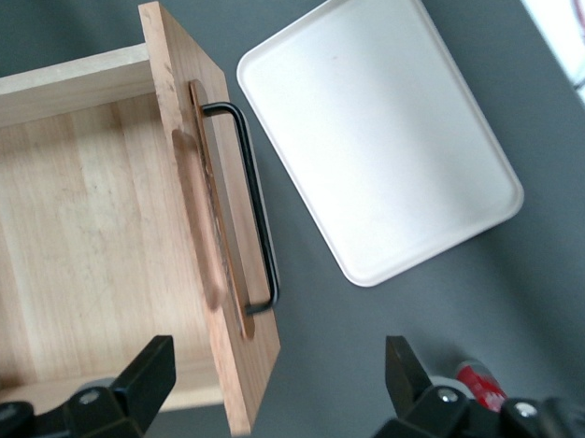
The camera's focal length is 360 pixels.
Please give distance of the handle near (257, 208) from the surface at (225, 34). Give it in metres.
approx. 0.376 m
From the camera, how far is the handle near (257, 208) in metres?
approx. 0.273 m
Estimate the distance from the camera to the surface at (507, 207). Give it in metres.
approx. 0.495 m
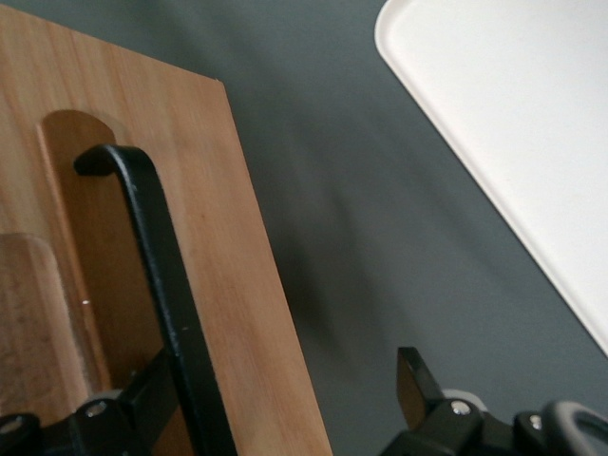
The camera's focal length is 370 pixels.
Please give distance of the surface at (465, 355) from the bar near (166, 286). Give it in metres.
approx. 0.303 m
From the camera, how far is the surface at (335, 267) in metres?
approx. 0.391 m
Estimate the distance from the camera to the bar near (166, 286). Give it in metres.
approx. 0.120 m
